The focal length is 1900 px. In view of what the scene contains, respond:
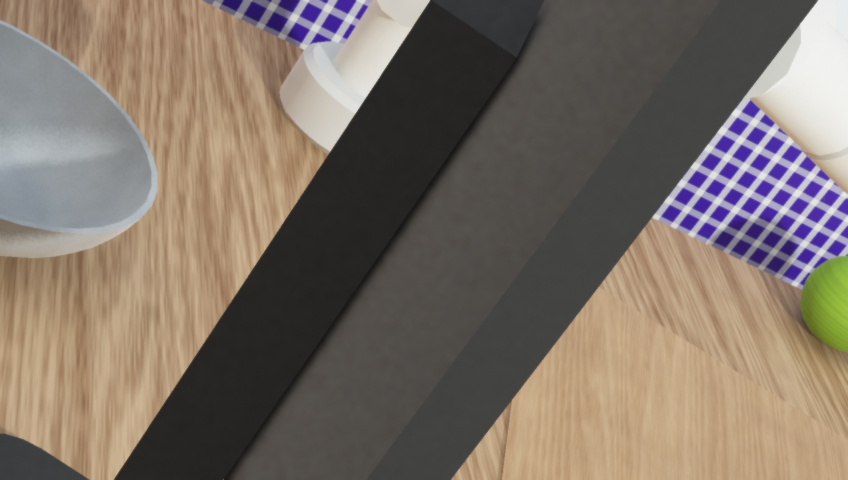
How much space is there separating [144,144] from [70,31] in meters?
0.174

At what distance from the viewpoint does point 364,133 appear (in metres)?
0.472

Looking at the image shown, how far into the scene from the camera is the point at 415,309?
0.305m

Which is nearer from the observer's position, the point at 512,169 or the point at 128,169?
the point at 512,169

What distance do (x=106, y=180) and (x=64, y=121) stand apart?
0.132 feet

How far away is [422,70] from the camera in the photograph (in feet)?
1.519

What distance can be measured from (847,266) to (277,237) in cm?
78.5

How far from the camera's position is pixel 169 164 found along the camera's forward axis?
93.3 cm

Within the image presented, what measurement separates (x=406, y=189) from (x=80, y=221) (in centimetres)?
36.9

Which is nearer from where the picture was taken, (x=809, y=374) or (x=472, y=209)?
(x=472, y=209)

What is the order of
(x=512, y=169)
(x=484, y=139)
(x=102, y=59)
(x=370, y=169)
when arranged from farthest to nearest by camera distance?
(x=102, y=59) > (x=370, y=169) > (x=484, y=139) > (x=512, y=169)

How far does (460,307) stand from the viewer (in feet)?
0.800

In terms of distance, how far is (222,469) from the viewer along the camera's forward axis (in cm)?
51.7

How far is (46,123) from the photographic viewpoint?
85.5 centimetres

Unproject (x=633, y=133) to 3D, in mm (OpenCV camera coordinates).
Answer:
(22, -11, 201)

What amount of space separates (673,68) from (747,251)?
3.796 ft

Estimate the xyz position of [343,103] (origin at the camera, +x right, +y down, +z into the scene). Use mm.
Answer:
(-44, -74, 1025)

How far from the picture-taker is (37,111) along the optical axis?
2.809ft

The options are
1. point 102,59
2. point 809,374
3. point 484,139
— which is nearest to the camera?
point 484,139

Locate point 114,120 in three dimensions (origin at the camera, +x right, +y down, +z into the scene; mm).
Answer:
(-139, -54, 849)

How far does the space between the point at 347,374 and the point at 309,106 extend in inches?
27.10

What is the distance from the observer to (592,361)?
3.339 ft
